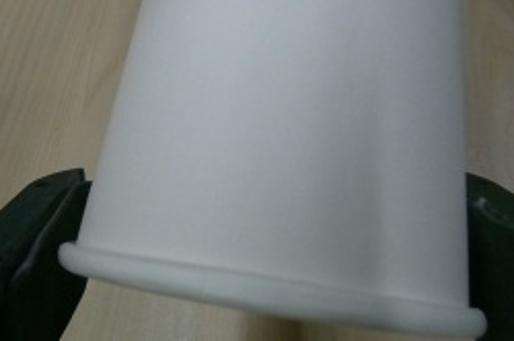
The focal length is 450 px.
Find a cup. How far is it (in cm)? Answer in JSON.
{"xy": [286, 120], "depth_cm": 6.2}
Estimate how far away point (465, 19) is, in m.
0.197
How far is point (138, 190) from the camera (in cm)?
6.7
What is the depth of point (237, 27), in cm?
6.8
